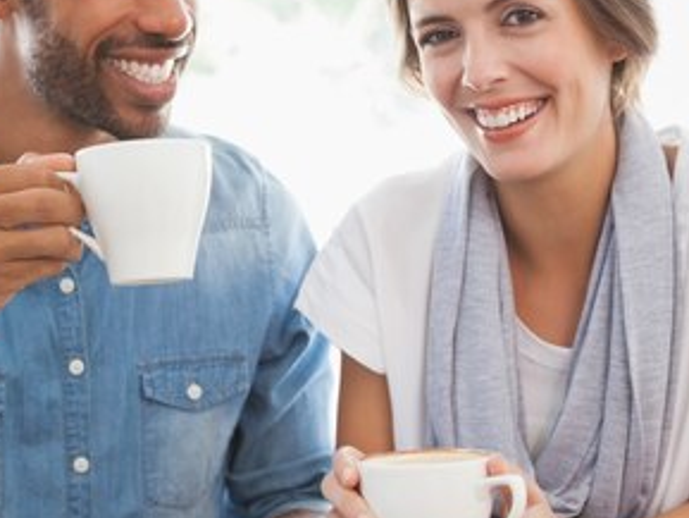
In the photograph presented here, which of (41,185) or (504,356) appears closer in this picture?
(41,185)

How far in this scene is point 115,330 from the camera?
6.07ft

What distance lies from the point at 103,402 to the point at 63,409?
51mm

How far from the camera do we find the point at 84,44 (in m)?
1.85

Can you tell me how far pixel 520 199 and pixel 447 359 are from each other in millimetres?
233

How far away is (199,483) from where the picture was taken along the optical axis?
187 centimetres

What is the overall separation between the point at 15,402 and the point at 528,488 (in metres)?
0.78

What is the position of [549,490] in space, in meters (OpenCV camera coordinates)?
(0.23, 0.26, 1.71)

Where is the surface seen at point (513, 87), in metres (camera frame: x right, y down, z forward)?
(0.19, -0.20, 1.71)

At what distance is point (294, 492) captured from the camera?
1871 mm

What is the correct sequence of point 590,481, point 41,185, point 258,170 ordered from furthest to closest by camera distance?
point 258,170, point 590,481, point 41,185

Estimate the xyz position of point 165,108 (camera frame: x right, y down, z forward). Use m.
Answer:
(-0.23, -0.19, 1.90)

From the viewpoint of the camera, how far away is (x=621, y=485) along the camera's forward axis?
66.1 inches

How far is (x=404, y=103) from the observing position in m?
3.64

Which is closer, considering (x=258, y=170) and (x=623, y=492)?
(x=623, y=492)

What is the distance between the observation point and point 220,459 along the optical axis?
1894 millimetres

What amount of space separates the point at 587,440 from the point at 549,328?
17cm

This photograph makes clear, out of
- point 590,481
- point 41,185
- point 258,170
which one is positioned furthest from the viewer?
point 258,170

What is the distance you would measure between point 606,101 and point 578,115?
11 cm

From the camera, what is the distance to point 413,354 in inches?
69.9

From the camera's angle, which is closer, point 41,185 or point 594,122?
point 41,185

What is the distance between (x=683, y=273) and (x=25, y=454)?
32.1 inches

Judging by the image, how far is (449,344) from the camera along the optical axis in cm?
175
